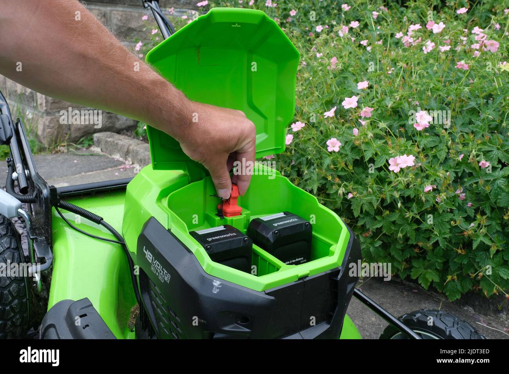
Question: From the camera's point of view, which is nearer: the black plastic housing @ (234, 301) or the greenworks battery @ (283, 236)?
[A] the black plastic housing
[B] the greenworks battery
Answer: A

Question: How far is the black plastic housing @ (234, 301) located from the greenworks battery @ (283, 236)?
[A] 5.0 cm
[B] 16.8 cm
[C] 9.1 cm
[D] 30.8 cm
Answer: B

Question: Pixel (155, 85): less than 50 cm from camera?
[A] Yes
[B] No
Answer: B

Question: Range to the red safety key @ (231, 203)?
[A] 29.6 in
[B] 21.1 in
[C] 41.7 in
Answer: C

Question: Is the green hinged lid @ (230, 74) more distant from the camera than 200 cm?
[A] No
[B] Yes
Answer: A

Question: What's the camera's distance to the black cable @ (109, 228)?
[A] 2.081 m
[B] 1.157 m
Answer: B

